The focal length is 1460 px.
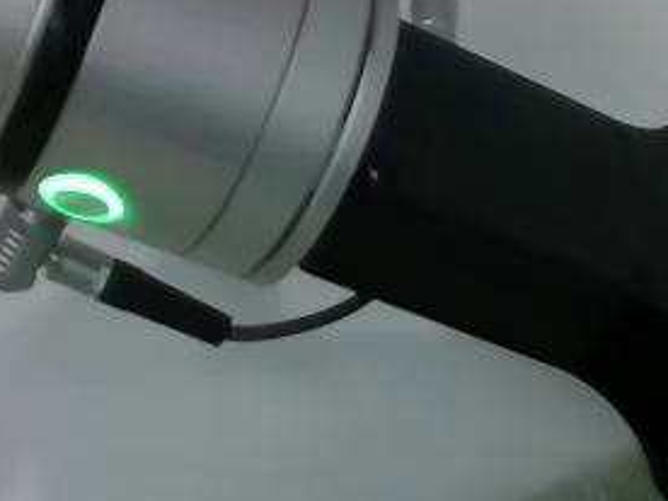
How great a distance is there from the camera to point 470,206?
0.240 metres

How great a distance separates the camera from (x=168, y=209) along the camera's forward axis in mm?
228

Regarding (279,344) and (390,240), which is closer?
(390,240)

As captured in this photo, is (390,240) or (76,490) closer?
(390,240)

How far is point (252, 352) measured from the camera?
356 mm

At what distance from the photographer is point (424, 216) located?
0.781 feet

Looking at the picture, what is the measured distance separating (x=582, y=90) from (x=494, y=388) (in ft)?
0.340

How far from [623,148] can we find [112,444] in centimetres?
14.7

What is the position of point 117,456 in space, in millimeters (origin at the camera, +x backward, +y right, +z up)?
(-343, -50, -48)

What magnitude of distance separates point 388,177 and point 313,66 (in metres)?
0.023

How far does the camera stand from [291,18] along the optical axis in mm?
223

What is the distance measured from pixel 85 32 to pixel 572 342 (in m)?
0.103

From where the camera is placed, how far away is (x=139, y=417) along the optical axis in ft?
1.147

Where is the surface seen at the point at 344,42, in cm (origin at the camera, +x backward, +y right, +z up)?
(-22.6, 0.2, 3.2)

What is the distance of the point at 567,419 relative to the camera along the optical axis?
32.3cm

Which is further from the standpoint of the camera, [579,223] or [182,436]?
[182,436]

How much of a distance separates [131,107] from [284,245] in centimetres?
3.4

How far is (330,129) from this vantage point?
224 millimetres

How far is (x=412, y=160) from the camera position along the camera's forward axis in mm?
237

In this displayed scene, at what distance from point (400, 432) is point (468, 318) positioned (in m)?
0.081

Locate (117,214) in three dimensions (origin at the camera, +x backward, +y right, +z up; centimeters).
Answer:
(-22.9, -3.3, 0.5)
